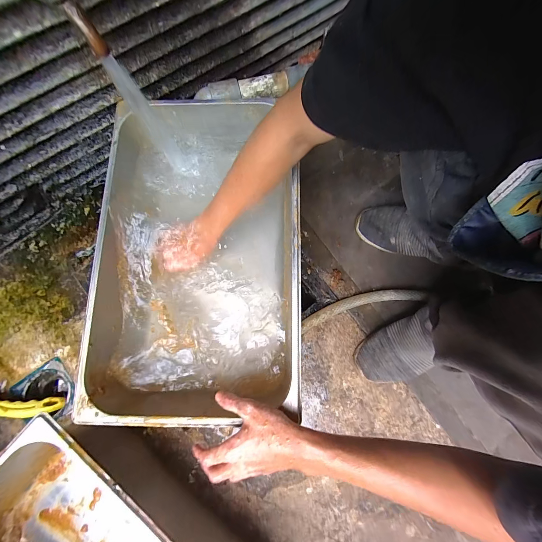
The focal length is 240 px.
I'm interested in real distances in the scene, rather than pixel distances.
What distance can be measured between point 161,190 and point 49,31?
0.227m

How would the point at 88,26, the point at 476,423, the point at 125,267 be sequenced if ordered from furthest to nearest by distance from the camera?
the point at 476,423 > the point at 125,267 > the point at 88,26

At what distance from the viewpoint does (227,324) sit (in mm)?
426

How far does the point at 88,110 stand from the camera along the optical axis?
0.411m

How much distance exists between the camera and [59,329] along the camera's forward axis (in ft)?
1.646

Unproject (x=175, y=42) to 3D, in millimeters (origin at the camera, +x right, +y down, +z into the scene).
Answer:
(-163, -388, 409)

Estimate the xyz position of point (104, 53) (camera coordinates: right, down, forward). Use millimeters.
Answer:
(-198, -259, 286)

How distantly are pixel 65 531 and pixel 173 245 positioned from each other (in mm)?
549

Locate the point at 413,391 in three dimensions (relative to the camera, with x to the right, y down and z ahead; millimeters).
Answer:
(288, 243, 486)

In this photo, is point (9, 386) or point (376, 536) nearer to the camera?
point (376, 536)

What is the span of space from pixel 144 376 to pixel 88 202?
404mm

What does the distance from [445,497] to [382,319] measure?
31.5 centimetres

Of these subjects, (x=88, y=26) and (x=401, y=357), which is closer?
(x=88, y=26)

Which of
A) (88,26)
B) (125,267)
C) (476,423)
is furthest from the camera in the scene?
(476,423)

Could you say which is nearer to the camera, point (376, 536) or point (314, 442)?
point (314, 442)

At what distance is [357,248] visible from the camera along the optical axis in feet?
1.733

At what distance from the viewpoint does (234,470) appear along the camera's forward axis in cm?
29.6

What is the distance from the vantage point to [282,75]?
44.3 cm

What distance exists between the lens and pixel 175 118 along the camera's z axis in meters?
0.446

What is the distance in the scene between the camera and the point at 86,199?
536 millimetres

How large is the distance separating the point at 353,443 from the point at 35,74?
2.087ft

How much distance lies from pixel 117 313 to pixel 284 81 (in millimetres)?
516

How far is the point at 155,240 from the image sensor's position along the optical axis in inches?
16.89
